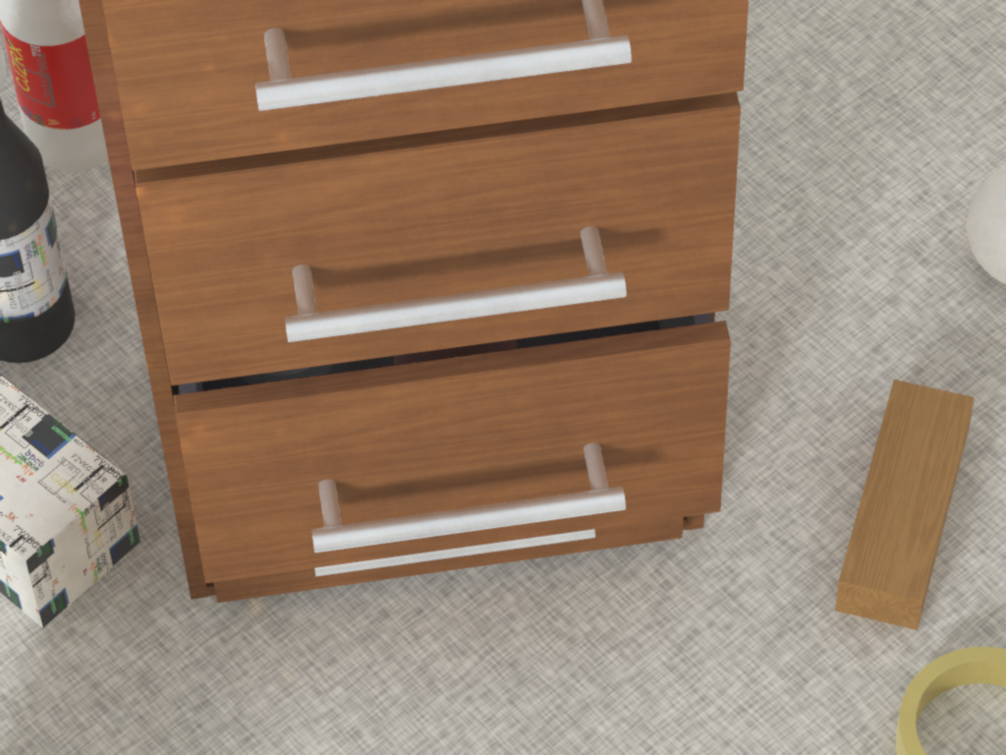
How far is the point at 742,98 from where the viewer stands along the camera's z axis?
79.72 inches

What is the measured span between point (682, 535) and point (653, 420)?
26.1cm

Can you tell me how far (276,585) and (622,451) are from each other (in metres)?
0.287

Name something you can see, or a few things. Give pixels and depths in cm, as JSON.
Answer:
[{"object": "block", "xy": [904, 504], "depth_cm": 182.4}]

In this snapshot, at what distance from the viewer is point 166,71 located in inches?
52.63

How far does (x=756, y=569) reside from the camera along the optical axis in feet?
6.035

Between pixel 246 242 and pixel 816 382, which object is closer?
pixel 246 242

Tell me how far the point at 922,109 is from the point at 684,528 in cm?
32.8

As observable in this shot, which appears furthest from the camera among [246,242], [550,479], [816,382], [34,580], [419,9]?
[816,382]

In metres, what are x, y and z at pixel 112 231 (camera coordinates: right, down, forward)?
(-0.227, -0.085, 1.979)

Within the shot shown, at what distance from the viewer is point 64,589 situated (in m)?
1.820

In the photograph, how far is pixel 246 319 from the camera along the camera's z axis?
58.44 inches

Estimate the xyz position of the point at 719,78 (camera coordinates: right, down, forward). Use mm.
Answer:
(89, -122, 1392)

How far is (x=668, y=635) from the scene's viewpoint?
1817 millimetres

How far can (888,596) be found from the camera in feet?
5.894

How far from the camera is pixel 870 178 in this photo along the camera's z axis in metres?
1.989

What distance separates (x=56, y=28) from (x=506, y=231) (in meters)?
0.522

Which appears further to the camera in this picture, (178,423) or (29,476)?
(29,476)
